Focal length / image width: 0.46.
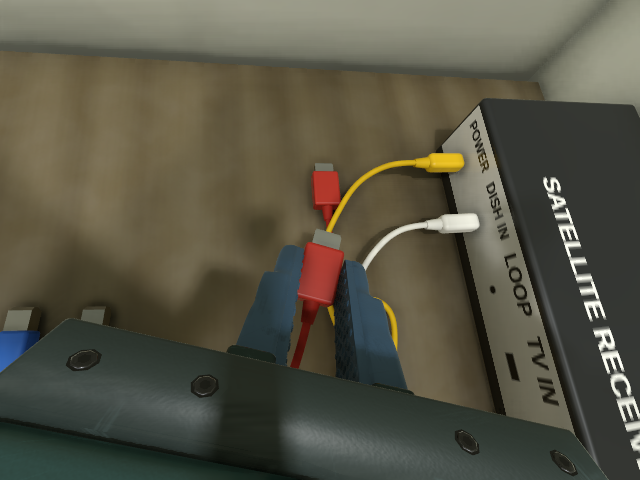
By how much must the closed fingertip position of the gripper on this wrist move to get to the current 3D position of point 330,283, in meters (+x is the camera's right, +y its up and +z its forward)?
(0.005, -0.006, -0.007)

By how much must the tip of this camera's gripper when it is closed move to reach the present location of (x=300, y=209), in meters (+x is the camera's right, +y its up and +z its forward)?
(-0.014, 0.038, 0.079)

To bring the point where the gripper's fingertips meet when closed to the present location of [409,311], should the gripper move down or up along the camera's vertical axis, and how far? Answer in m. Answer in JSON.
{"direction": "down", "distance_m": 0.037}

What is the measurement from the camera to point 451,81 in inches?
11.65

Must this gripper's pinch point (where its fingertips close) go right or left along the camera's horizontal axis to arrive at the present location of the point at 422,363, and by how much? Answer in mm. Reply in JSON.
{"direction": "right", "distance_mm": 71}

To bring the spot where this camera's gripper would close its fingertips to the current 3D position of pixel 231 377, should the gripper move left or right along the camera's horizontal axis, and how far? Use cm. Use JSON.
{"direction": "left", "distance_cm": 1.6}

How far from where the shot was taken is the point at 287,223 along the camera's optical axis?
22.6 cm

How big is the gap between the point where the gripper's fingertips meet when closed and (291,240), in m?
0.075

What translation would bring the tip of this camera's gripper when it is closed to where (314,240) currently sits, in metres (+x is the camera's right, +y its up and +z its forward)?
(-0.002, 0.015, 0.002)

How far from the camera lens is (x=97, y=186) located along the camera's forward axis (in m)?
0.211

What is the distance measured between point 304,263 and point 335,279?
0.055 feet

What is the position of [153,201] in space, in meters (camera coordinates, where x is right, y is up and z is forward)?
(-0.117, 0.027, 0.214)

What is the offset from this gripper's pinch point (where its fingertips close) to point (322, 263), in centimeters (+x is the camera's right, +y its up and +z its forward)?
(0.2, 0.4, -0.4)

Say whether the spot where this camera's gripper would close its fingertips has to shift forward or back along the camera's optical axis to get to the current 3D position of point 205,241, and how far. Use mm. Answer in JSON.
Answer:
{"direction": "forward", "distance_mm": 60}

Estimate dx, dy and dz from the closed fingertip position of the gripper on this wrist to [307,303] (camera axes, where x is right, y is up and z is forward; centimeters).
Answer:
(-0.6, -1.5, -0.9)

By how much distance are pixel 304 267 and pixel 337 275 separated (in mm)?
16

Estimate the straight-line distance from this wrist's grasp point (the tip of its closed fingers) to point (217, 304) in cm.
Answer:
8.8

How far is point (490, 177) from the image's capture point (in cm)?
20.2

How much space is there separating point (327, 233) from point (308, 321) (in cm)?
4.5

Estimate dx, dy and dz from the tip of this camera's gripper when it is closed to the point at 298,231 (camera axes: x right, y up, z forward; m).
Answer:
(-0.016, 0.021, 0.073)
